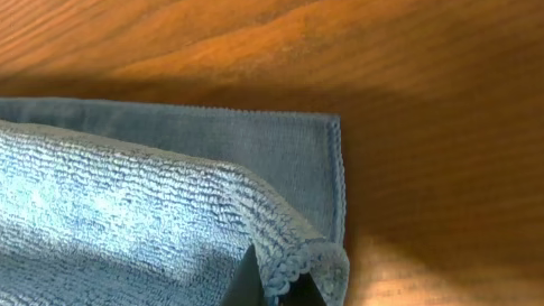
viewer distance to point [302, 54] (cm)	14.4
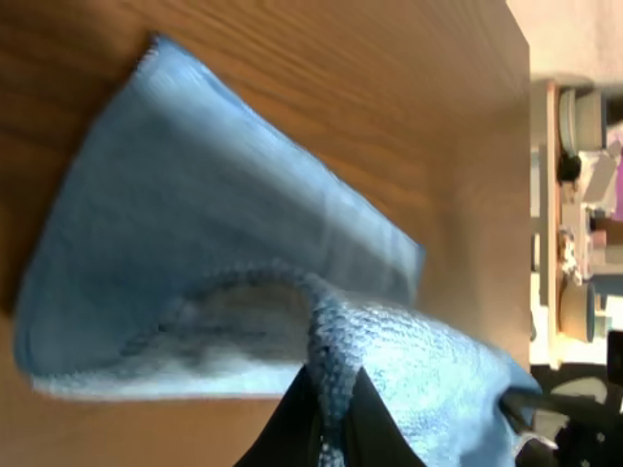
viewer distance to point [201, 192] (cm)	19.6
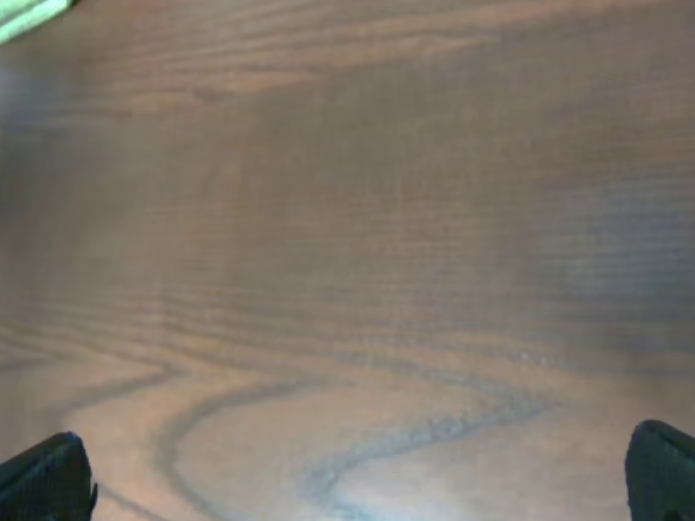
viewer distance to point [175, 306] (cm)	32.1
